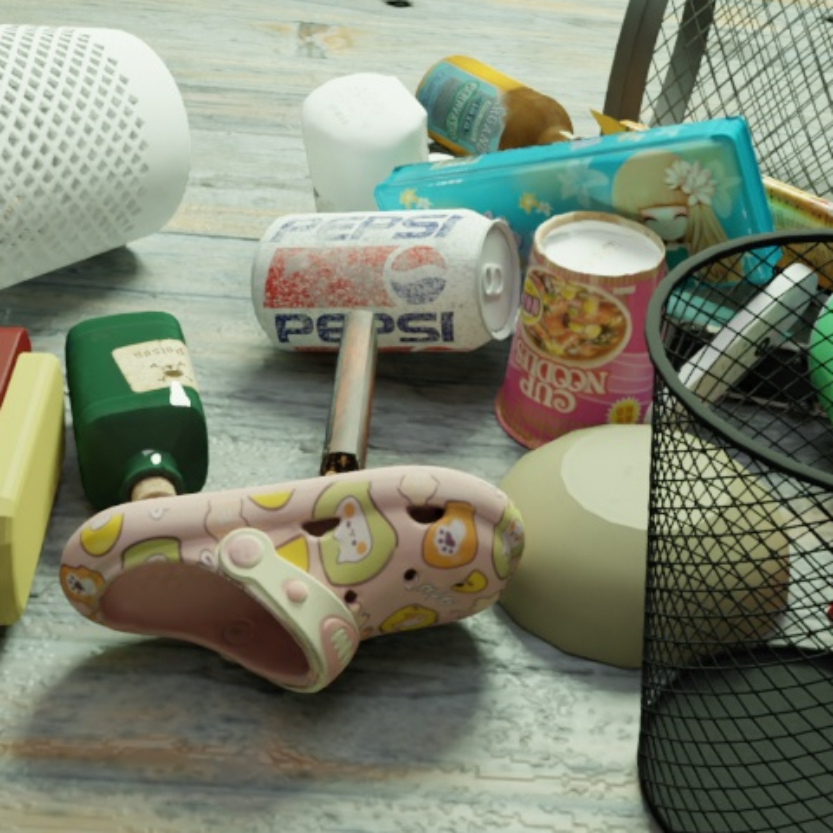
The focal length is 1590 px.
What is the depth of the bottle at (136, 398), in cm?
78.0
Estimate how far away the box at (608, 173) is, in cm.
90.9
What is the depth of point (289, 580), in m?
0.635
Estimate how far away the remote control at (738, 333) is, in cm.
86.3
